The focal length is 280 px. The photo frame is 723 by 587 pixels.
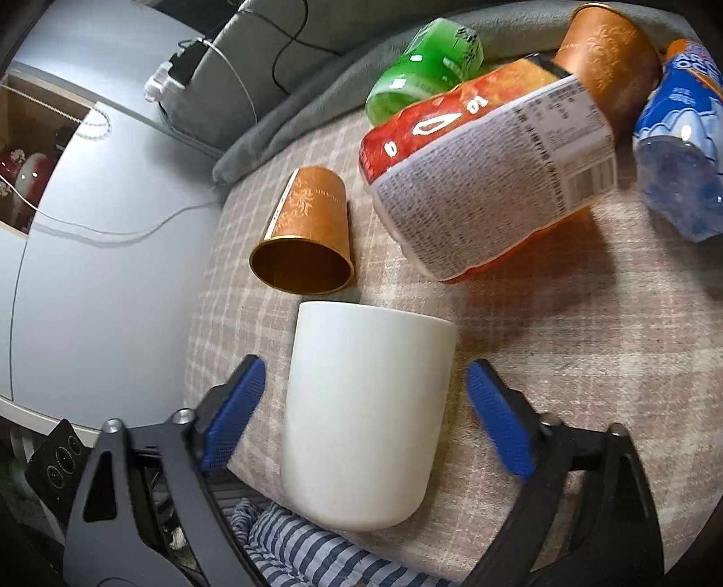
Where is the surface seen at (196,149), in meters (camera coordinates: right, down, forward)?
(-0.346, -0.298, 0.453)

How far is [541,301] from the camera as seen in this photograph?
0.112m

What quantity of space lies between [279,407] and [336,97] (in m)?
0.315

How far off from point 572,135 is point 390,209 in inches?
2.80

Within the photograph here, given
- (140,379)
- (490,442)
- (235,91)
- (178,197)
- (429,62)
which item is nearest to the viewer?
(490,442)

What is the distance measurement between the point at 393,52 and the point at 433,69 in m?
0.105

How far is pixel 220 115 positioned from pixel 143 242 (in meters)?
0.267

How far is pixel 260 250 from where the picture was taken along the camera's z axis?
177 mm

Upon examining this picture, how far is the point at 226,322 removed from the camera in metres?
0.309

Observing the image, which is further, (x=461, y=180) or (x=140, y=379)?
(x=140, y=379)

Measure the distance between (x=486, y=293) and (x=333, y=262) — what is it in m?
0.113

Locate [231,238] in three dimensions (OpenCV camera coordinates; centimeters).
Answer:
(-19.5, -8.1, 38.1)

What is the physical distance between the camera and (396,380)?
9.0 centimetres

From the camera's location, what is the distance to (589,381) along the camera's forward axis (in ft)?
0.283

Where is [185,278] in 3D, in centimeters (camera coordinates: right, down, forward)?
(-34.1, -2.7, 46.5)

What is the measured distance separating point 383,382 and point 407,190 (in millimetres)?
64

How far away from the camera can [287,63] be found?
0.813 ft

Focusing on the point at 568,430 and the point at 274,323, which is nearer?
the point at 568,430

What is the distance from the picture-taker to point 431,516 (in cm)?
11.1

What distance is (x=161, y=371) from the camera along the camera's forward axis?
411mm

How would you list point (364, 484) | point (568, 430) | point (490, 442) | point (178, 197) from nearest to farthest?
point (568, 430) → point (364, 484) → point (490, 442) → point (178, 197)

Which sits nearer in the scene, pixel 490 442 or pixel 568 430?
pixel 568 430

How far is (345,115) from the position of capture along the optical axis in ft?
0.907
